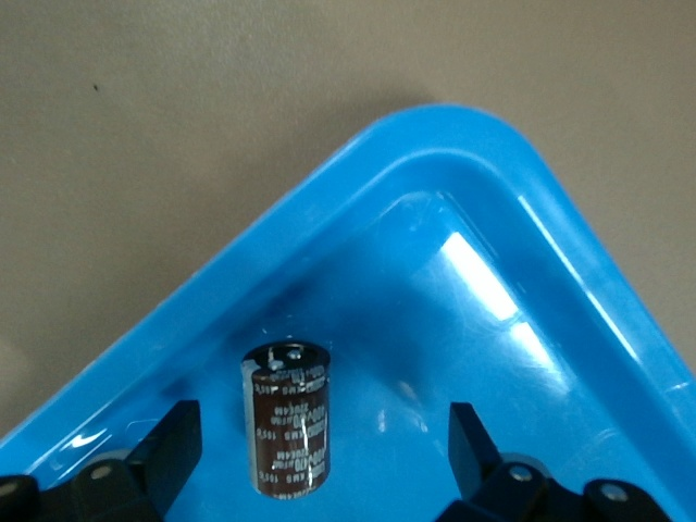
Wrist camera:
The width of the brown capacitor at pixel (x=286, y=420) is 2.7 centimeters.
Based on the photo, the length of the brown capacitor at pixel (x=286, y=420) is estimated at 5.3 centimeters.
